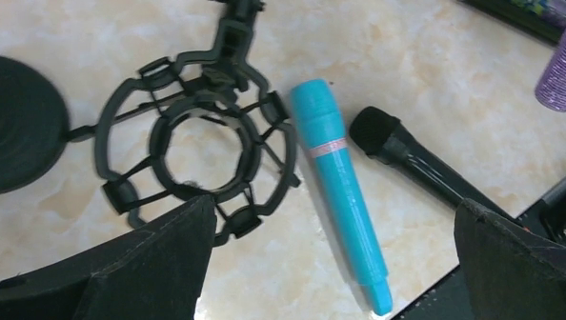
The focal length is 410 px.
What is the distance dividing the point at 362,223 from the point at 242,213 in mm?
195

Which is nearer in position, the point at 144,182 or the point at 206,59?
the point at 206,59

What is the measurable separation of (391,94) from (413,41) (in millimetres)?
80

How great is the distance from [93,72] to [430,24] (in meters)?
0.376

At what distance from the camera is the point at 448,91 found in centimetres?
48.1

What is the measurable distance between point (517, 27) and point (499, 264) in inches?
21.29

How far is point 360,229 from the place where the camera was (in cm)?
38.4

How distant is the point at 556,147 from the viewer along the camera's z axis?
0.517m

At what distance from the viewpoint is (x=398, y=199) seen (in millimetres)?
435

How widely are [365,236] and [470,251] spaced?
26.3 cm

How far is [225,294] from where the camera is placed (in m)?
0.371

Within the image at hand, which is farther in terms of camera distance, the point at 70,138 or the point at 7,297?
the point at 70,138

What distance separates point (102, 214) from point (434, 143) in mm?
345

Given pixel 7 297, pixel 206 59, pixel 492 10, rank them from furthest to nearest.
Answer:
pixel 492 10 > pixel 206 59 > pixel 7 297

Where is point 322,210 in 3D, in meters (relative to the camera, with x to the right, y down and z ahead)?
(0.040, 0.050, 0.410)

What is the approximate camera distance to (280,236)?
39.4cm

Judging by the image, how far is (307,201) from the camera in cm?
40.7

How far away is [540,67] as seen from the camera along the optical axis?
53.4cm

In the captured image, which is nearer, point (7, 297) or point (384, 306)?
point (7, 297)

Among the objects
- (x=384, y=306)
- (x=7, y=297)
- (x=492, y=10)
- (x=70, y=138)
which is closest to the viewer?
(x=7, y=297)

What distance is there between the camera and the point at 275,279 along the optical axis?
15.17 inches

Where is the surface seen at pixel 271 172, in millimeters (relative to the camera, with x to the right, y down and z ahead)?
(-10, 12, 402)

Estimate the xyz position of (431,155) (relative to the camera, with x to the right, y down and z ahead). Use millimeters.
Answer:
(155, -4, 415)
